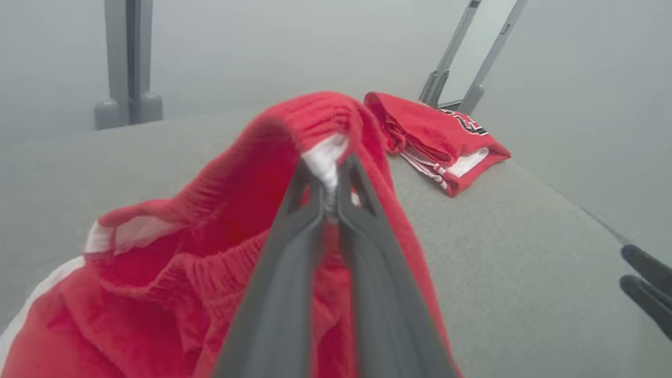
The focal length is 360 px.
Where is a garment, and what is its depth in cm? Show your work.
Pixel: (448, 147)
Edges: (370, 92), (482, 171)
Apparent size = sqrt((482 - 370)^2 + (171 - 92)^2) = 137 px
Real size ≈ 19.3 cm
Depth = focal length * real size / apparent size = 360 * 19.3 / 137 = 50.7 cm
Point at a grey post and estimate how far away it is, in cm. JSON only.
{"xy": [474, 92], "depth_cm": 114.0}
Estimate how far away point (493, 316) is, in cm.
32.4
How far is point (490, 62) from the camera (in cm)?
107.7
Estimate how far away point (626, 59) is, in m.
0.78
